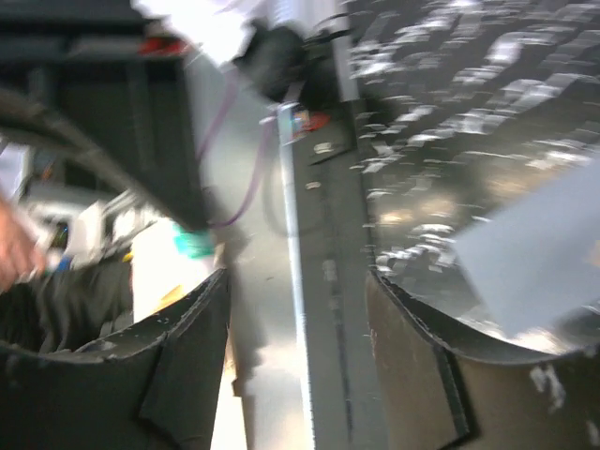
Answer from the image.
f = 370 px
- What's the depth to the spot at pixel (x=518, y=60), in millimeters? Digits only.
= 364
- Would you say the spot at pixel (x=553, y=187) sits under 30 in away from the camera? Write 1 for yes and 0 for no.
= 1
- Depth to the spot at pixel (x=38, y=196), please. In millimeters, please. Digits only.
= 1840
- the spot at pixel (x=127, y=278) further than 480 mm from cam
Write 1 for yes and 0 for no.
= 1
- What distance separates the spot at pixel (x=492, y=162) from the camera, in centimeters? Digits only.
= 36.8
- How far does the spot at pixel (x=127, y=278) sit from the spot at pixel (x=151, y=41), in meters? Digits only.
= 0.819
